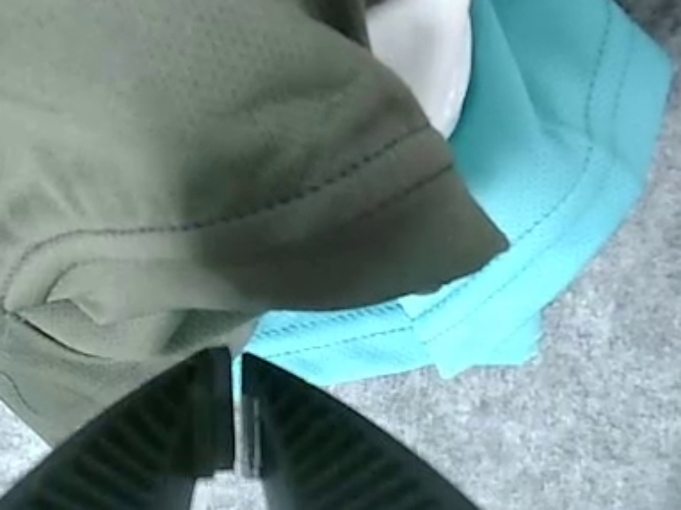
what is the distance from camera to point (614, 272) minus the distance to point (416, 91)
[metres]
About 0.071 m
